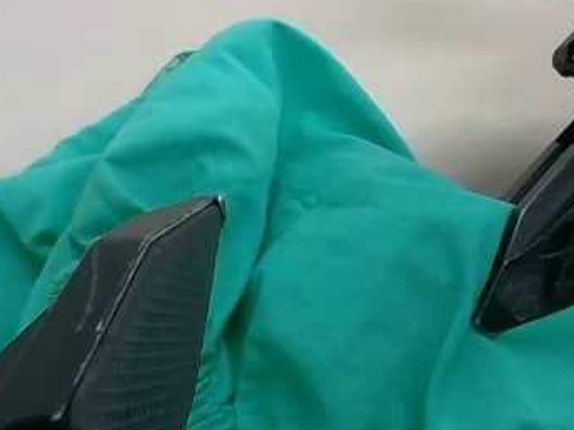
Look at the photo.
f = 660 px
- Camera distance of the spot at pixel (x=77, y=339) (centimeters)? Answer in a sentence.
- Relative to the camera, the spot at pixel (x=77, y=339) sits at a depth of 6.7 cm.
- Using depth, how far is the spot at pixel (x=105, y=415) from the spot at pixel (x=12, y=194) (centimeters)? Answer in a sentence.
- In the real scene, the spot at pixel (x=105, y=415) and the spot at pixel (x=12, y=194) are separated by 10.5 cm, point to point.
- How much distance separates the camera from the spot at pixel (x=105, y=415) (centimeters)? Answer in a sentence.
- The depth of the spot at pixel (x=105, y=415) is 6.6 cm.
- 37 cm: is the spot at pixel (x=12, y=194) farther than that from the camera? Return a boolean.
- False
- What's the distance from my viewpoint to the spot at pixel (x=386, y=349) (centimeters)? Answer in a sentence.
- In camera coordinates, the spot at pixel (x=386, y=349) has a depth of 13.0 cm.
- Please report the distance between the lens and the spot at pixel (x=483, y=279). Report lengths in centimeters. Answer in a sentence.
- The spot at pixel (x=483, y=279) sits 13.2 cm from the camera.
